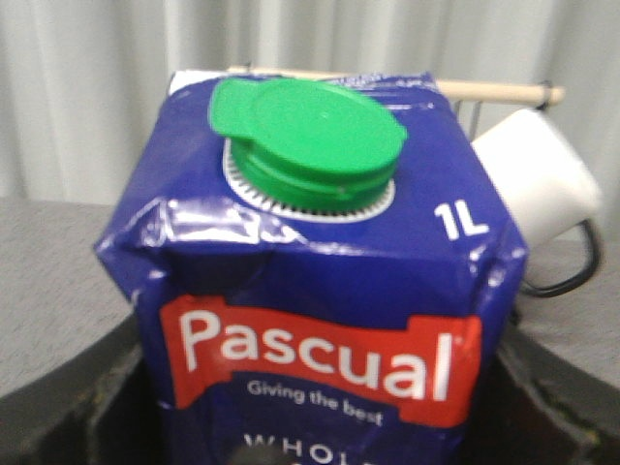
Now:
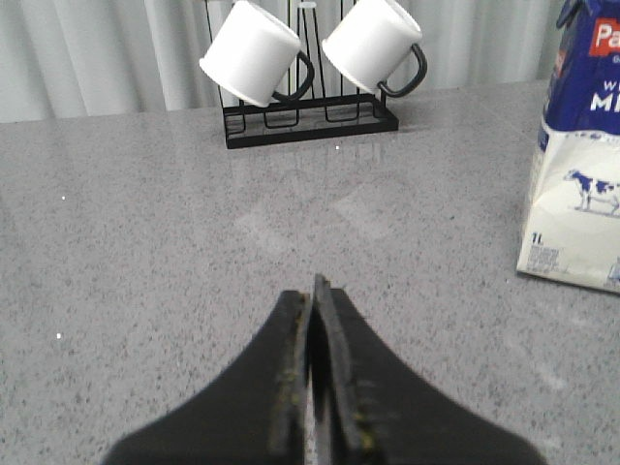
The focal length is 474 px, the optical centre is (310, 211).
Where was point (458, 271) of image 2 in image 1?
out of view
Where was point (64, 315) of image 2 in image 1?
out of view
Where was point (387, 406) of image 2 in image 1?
on the gripper
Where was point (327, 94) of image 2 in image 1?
hidden
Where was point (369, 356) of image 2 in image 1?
on the gripper
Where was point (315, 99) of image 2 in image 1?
hidden
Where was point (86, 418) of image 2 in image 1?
out of view
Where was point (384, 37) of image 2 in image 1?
[538, 205]
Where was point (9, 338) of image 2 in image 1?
out of view
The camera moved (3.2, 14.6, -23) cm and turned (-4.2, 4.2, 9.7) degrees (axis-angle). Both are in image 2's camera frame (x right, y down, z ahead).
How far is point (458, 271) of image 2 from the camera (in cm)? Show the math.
In image 1: out of view, so can't triangulate
Depth by eye: about 36.3 cm
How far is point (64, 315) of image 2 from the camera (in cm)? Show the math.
In image 1: out of view, so can't triangulate
Depth by eye: about 34.4 cm
